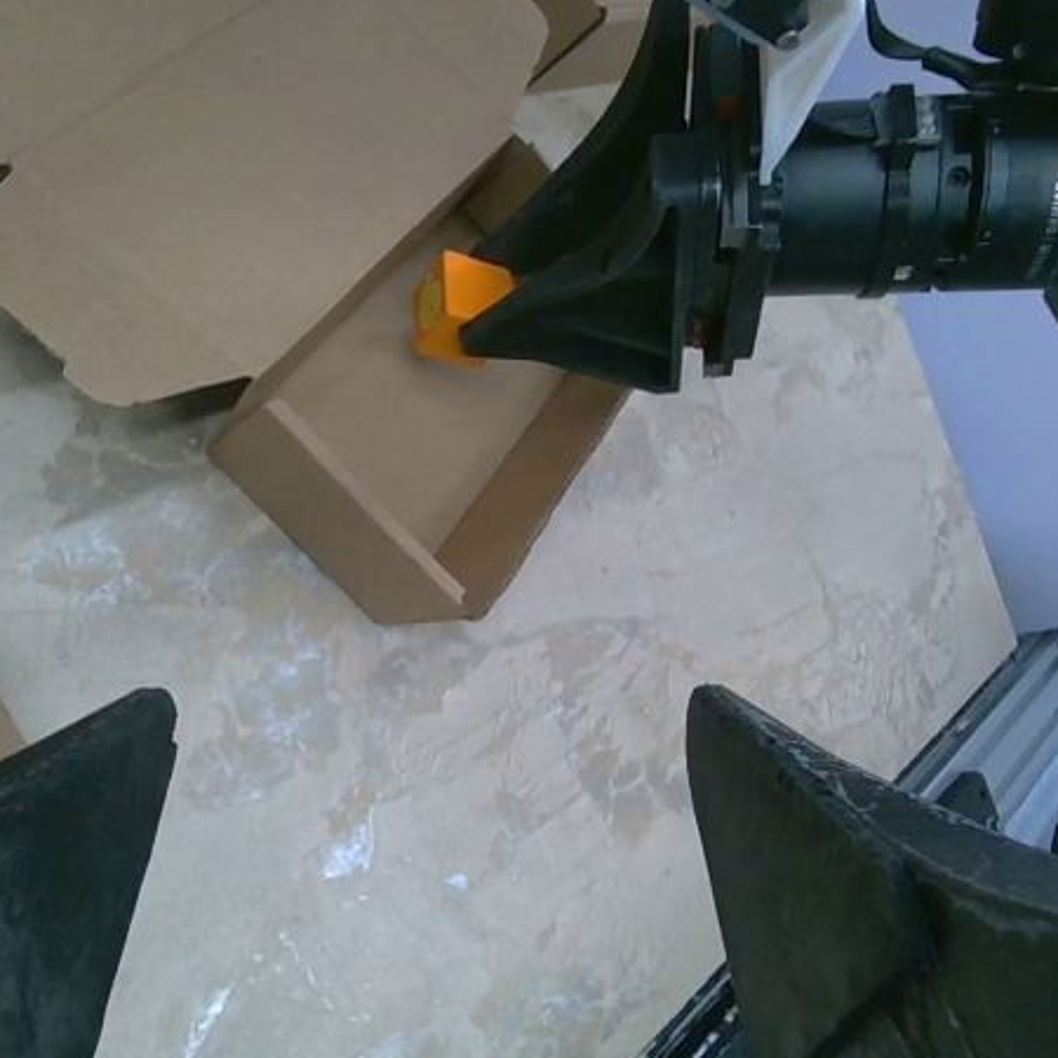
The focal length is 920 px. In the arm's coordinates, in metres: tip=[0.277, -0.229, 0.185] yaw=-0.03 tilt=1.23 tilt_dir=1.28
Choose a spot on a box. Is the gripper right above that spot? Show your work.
Box: pixel (240, 158)
Where the gripper would land: (116, 773)
Error right in the image ≈ 0.001 m
Error up in the image ≈ 0.194 m
Image right, in the arm's axes = (cos(yaw), sin(yaw)) = (cos(-0.03), sin(-0.03)) = (1.000, -0.030)
Image up, in the arm's axes = (-sin(yaw), cos(yaw)) = (0.030, 1.000)
Move = error right × image right + error up × image up = 0.001 × (1.000, -0.030) + 0.194 × (0.030, 1.000) = (0.007, 0.194) m
Target = tip + move = (0.277, -0.229) + (0.007, 0.194) = (0.284, -0.035) m
Length of the move = √(0.007² + 0.194²) = 0.194 m
Lined up (within 0.02 m)? 0.194 ≥ 0.02, so no
